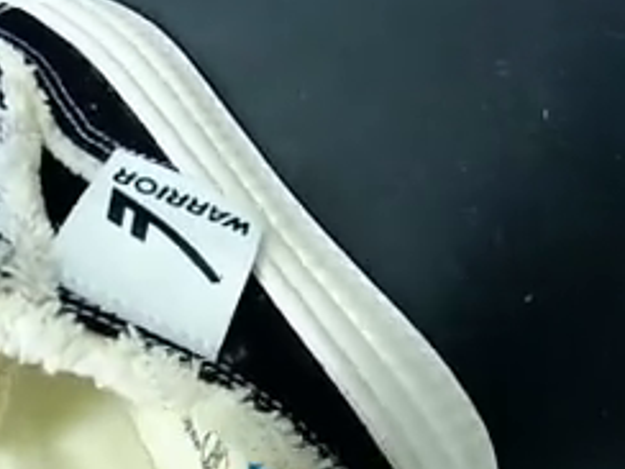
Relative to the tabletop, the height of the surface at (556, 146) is 0.000 m.
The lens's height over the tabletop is 0.119 m.
